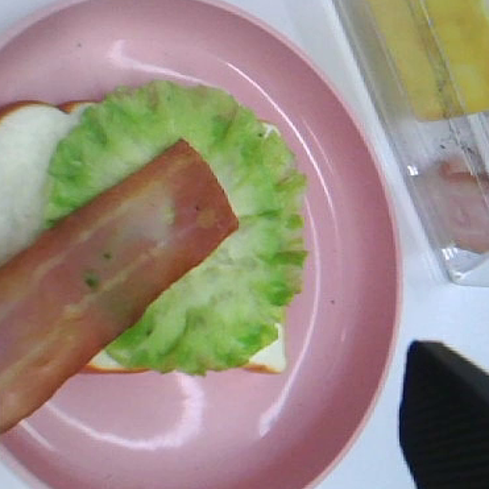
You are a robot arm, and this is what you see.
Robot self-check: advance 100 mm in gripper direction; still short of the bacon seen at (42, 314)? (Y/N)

N

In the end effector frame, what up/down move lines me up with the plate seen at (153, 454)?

down by 106 mm

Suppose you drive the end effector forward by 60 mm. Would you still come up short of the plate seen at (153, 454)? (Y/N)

Y

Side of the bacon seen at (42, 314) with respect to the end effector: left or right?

left

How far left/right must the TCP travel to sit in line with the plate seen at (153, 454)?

left by 14 mm

